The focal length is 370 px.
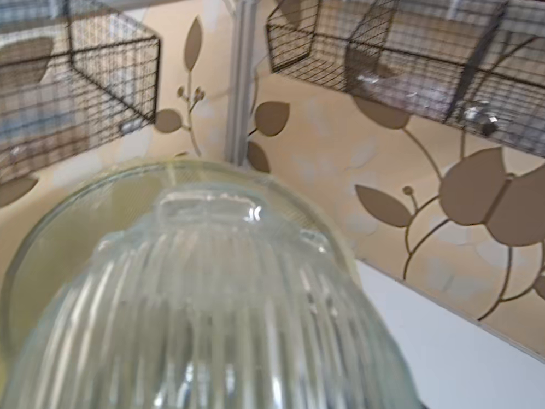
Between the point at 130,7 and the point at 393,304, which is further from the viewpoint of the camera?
the point at 393,304

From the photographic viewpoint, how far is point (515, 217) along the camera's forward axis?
0.615 meters

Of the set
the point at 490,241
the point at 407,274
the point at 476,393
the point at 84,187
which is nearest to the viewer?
the point at 84,187

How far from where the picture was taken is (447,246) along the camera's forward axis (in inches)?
27.21

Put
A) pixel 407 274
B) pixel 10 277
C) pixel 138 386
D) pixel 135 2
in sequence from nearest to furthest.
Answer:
pixel 138 386
pixel 10 277
pixel 135 2
pixel 407 274

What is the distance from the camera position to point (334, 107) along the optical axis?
2.253ft

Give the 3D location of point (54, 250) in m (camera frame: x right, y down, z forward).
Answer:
(-0.193, 0.038, 0.298)

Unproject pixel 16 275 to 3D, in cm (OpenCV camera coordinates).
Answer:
(-19.3, 5.1, 25.0)

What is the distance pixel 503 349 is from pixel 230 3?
681 millimetres

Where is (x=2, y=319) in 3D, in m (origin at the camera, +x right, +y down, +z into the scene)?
(-0.179, 0.071, 0.220)

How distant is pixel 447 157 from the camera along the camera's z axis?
627 millimetres

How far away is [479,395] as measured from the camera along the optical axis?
1.841ft

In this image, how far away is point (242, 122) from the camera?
79.0 cm

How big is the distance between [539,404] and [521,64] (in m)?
0.416

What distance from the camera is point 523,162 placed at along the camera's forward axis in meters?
0.577

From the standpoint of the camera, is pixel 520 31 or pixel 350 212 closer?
pixel 520 31

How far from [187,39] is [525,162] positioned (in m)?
0.526

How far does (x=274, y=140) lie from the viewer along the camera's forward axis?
78.8cm

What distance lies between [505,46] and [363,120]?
0.717 feet

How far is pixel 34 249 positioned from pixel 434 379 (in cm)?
53.8

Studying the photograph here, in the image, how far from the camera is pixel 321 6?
0.582 metres

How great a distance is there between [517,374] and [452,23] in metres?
0.463

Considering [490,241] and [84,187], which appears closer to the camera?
[84,187]
